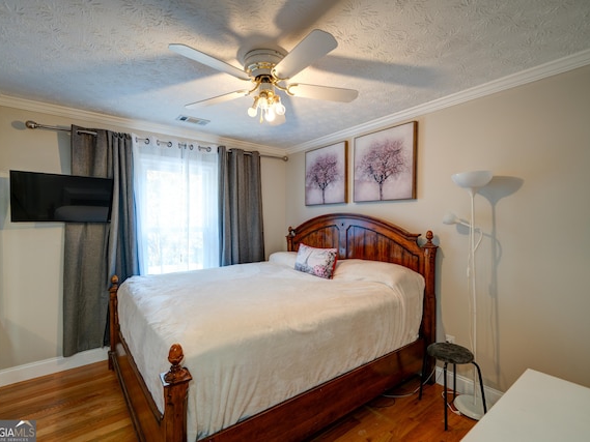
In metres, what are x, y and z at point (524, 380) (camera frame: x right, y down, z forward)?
(1.07, 0.75, 1.23)

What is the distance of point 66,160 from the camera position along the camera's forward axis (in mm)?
2779

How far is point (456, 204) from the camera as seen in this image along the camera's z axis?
2348mm

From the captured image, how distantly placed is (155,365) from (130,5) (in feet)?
5.97

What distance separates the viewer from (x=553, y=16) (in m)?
1.38

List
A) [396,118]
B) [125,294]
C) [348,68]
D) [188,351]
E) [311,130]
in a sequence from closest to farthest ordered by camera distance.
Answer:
[188,351] < [348,68] < [125,294] < [396,118] < [311,130]

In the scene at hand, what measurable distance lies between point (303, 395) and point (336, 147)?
9.03 feet

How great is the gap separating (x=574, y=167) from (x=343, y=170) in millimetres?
2054

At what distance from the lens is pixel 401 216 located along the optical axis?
109 inches

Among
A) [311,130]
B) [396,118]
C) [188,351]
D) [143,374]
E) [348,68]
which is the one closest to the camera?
[188,351]

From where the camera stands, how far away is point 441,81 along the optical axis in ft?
6.84

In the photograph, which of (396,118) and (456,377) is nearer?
(456,377)

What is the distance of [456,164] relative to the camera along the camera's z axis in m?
2.36

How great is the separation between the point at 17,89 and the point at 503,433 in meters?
3.84

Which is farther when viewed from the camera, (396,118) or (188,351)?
(396,118)

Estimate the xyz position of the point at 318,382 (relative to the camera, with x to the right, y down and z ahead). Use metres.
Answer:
(0.15, 1.02, 1.71)

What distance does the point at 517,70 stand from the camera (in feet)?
6.35

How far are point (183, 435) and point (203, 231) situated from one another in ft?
8.46

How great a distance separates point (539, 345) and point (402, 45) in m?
2.29

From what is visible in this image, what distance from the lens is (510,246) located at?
2.05m

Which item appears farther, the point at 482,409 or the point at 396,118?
the point at 396,118

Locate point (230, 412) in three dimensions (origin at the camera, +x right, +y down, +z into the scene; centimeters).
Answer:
(-32, 96, 136)

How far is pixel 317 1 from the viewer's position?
1.32m
